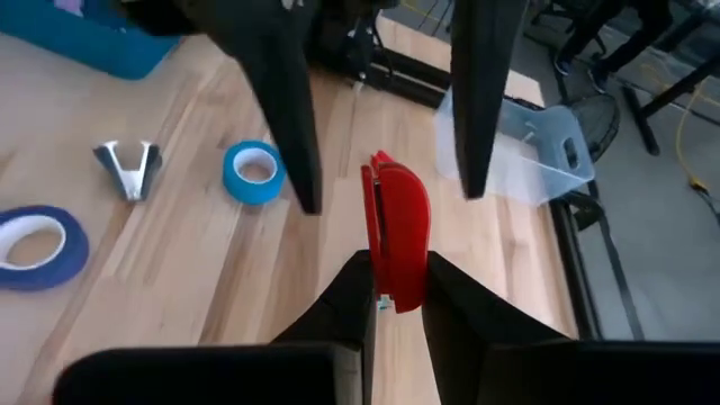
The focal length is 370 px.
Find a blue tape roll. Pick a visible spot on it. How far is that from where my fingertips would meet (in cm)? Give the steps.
Where the fingertips would meet: at (402, 265), depth ≈ 10.9 cm
Blue tape roll: at (34, 277), depth ≈ 25.6 cm
Forward = object depth − fingertip depth = 25.6 − 10.9 = 14.7 cm
Right of the fingertips ≈ -24.7 cm
Down from the fingertips ≈ 3.4 cm
Total distance = √(forward² + right² + down²) = √(14.7² + (-24.7)² + 3.4²) = 28.9 cm
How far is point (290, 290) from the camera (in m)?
0.34
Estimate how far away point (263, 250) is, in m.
0.35
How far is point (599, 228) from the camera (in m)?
1.93
